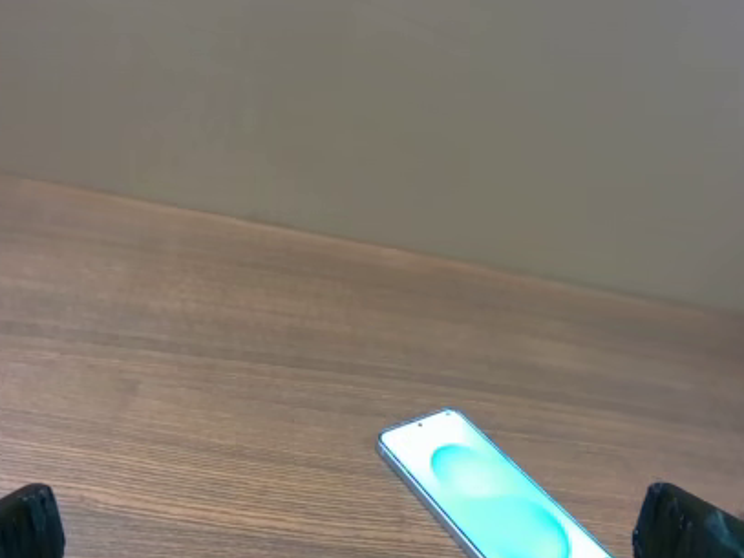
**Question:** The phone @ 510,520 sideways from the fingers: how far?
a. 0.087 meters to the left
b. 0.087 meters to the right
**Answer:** b.

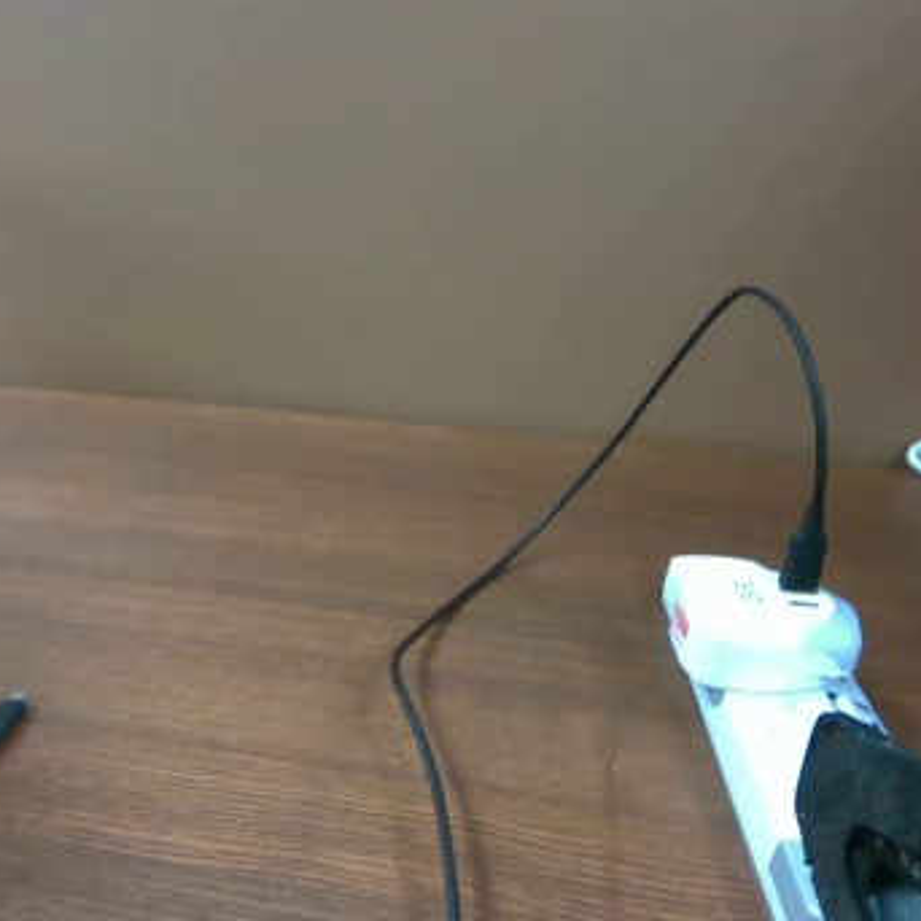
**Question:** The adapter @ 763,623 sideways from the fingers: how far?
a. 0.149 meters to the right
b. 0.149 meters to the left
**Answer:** a.

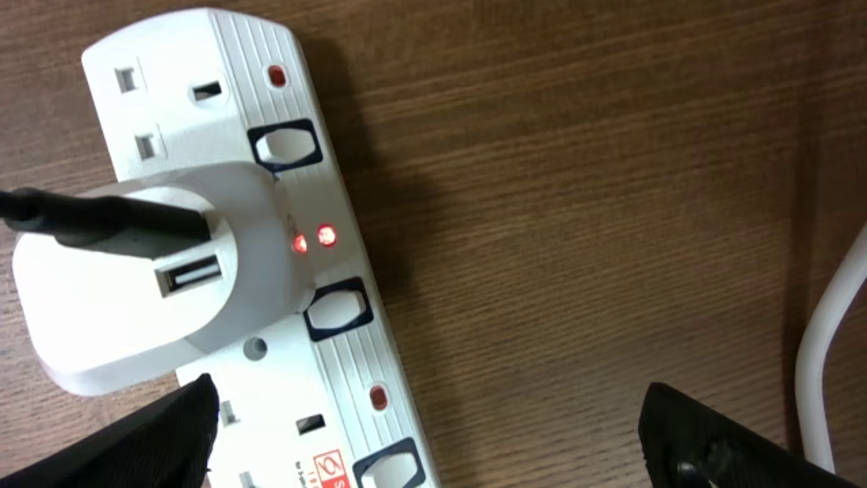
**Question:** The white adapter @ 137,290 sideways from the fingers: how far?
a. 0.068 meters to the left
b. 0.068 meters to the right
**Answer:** a.

